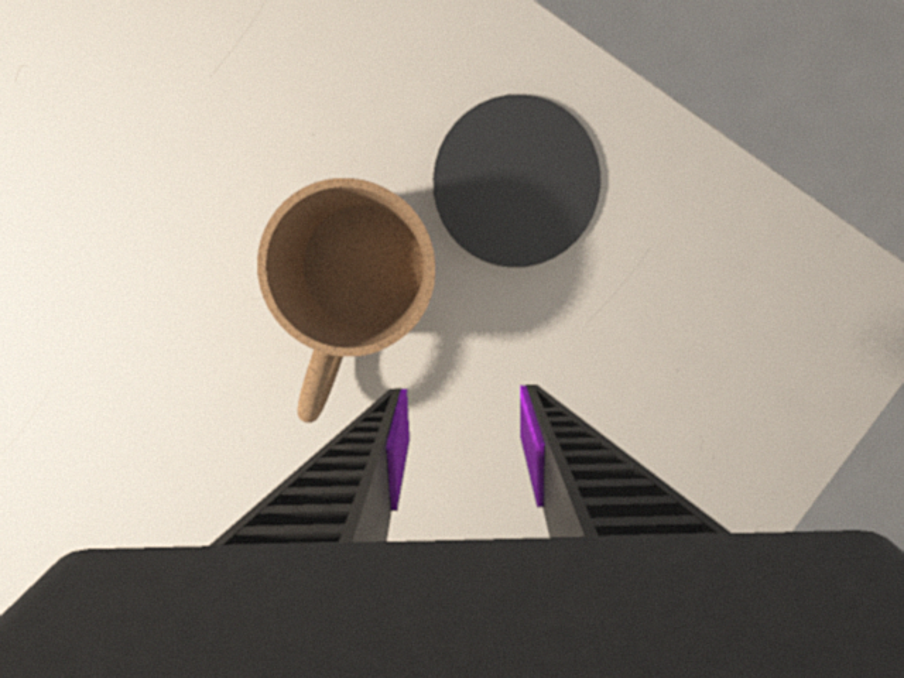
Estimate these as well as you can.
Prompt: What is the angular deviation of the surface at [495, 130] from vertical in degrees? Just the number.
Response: 90

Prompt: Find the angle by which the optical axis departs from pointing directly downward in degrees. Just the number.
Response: 8

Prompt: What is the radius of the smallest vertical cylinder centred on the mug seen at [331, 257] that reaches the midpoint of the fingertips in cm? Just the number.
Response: 5.7

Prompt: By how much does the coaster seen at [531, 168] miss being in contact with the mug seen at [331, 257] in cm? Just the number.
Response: 1.2

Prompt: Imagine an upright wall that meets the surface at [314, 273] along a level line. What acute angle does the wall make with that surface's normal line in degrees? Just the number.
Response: 0

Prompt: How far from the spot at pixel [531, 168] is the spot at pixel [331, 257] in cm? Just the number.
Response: 11.4

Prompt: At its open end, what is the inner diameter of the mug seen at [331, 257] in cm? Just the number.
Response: 6.7

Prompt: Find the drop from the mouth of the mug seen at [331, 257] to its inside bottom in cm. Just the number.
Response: 5.7

